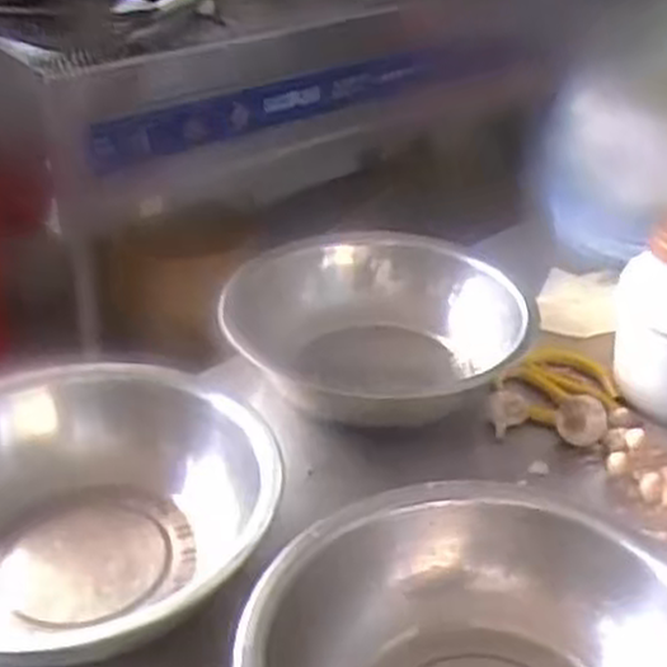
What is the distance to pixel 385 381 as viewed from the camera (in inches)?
36.49

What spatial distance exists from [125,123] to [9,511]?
116.4 cm

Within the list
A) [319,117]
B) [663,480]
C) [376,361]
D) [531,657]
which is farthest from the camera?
[319,117]

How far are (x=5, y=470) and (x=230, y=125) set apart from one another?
4.140 feet

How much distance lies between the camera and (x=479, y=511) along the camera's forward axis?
65.6 cm

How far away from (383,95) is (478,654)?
1751 millimetres

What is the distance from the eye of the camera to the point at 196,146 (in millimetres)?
1870

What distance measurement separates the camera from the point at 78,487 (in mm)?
759

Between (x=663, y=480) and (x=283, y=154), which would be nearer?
(x=663, y=480)

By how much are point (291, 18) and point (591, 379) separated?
1350mm

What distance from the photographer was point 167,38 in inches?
69.40

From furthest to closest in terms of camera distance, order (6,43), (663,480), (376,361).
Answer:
(6,43)
(376,361)
(663,480)

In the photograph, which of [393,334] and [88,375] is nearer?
[88,375]

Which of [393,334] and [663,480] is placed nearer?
[663,480]

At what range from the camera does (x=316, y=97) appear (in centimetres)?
200.9

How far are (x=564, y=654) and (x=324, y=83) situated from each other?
5.198ft

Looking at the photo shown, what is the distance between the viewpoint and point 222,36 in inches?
73.47

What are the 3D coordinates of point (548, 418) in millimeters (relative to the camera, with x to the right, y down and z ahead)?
(188, 75, 838)

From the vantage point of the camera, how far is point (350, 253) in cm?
96.0

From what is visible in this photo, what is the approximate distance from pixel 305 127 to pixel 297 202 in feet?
1.82

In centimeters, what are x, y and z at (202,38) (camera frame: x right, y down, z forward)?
(-24.5, -55.3, 181.6)

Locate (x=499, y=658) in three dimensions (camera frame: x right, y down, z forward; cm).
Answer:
(10.9, 21.4, 63.2)

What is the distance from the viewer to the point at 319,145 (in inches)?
87.79
